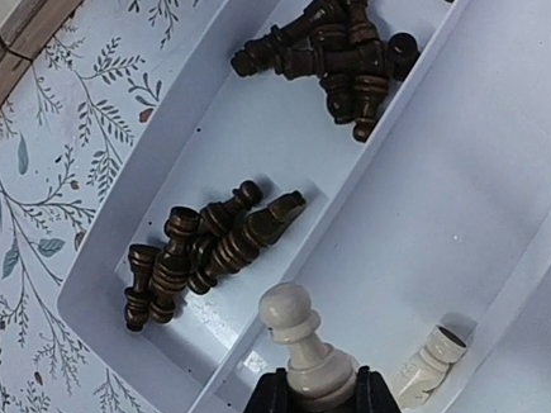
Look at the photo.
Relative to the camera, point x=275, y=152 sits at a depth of 19 cm.
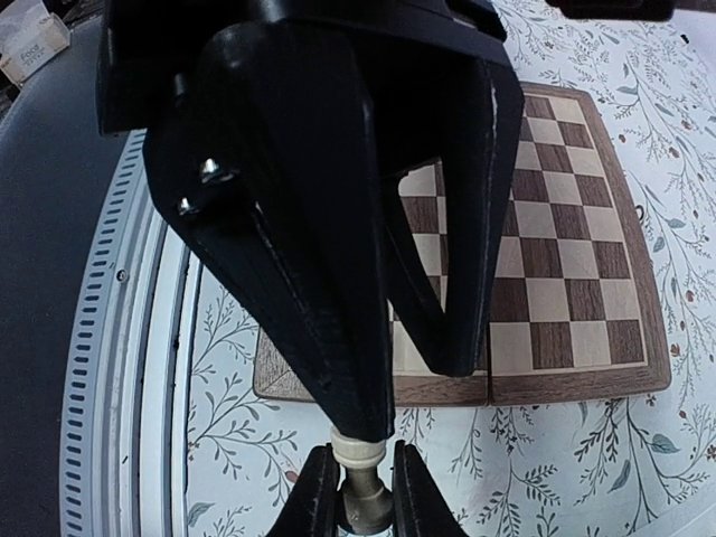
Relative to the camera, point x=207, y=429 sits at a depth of 23 cm.
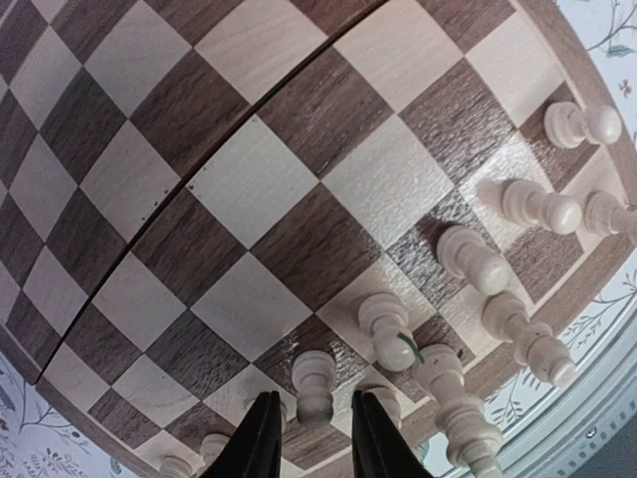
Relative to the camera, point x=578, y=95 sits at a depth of 9 cm.
